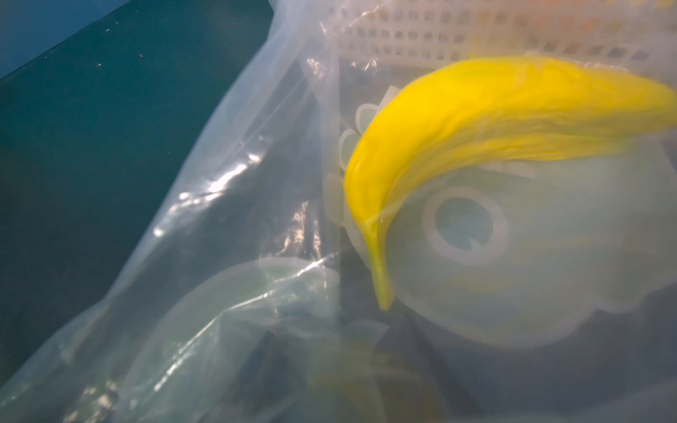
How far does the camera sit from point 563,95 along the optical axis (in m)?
0.094

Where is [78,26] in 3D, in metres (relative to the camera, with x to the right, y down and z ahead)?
(-0.437, -0.275, 0.399)

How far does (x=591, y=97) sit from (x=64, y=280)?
0.294m

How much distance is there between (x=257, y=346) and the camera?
11.7 centimetres

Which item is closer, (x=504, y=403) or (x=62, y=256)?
(x=504, y=403)

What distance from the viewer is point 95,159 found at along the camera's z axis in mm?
211

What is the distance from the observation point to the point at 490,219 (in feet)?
0.411

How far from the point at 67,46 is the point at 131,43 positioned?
5.18 inches

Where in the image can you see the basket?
(476,33)

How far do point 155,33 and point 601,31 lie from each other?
478 millimetres

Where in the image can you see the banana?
[476,120]

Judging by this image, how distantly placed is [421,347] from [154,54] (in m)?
0.414

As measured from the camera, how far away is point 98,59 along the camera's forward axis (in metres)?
0.322

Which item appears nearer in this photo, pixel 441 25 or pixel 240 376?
pixel 240 376

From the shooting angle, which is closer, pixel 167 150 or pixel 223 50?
pixel 167 150

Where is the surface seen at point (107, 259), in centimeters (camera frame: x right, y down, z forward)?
(-15.0, 3.5, 15.4)

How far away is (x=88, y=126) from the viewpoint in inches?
9.41

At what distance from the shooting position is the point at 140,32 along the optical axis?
355mm

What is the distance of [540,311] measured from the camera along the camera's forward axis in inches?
4.20
